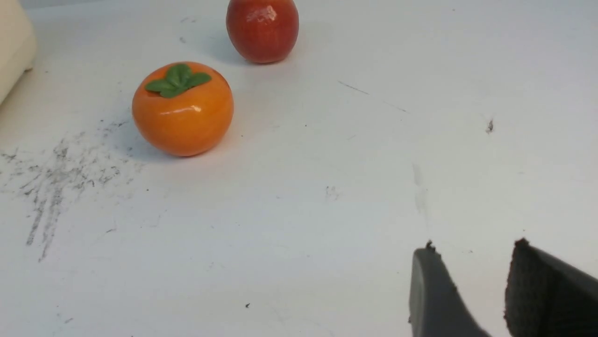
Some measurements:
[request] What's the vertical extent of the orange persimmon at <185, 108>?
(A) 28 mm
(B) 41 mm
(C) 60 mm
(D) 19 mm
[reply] (C)
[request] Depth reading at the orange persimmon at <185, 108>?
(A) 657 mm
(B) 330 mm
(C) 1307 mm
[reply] (B)
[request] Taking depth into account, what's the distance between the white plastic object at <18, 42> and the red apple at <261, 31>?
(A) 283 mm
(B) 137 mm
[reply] (A)
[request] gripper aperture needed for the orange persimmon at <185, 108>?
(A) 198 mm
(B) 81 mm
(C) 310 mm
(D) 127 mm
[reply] (B)
